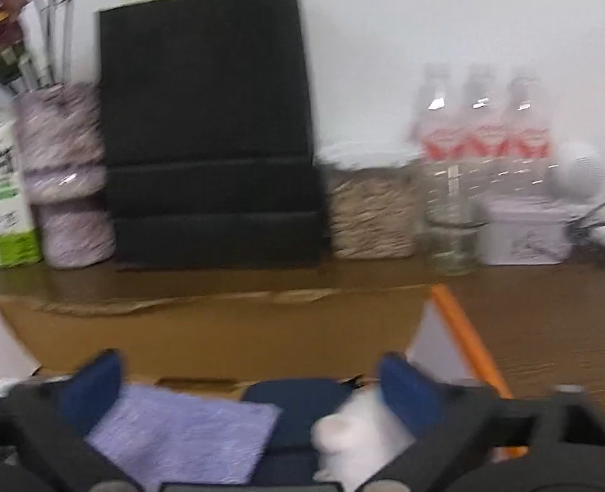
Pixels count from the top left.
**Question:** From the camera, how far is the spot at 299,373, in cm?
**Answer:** roughly 30.6 cm

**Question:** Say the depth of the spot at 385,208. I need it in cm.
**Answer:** roughly 51.0 cm

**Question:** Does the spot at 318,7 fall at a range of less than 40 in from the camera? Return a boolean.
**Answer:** true

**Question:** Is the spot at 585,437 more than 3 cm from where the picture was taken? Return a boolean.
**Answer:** true

